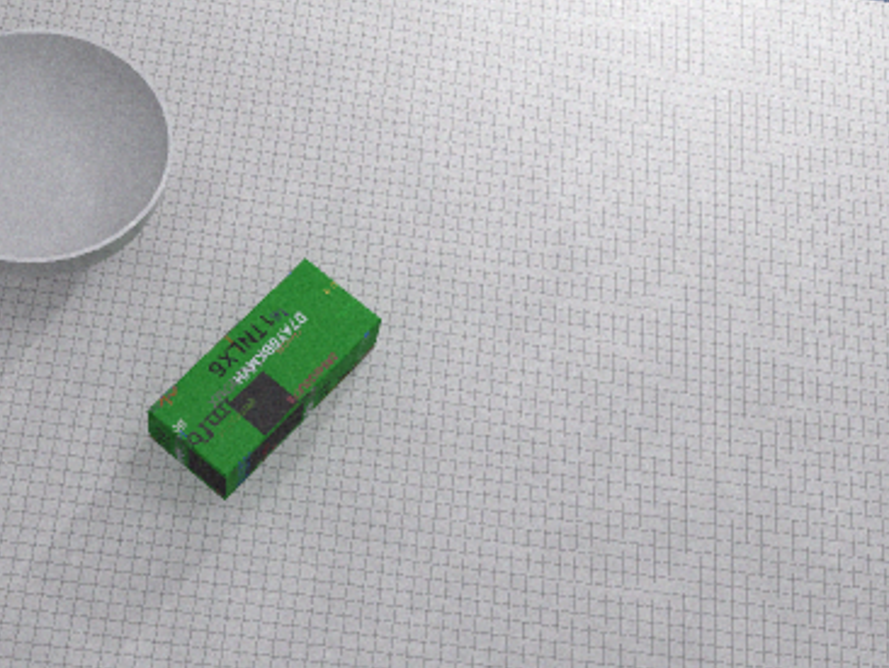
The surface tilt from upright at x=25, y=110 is 43°.
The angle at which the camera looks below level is 61°.
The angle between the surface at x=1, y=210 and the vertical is 87°.
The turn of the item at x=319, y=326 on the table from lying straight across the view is 51°.
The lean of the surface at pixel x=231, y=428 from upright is 90°.
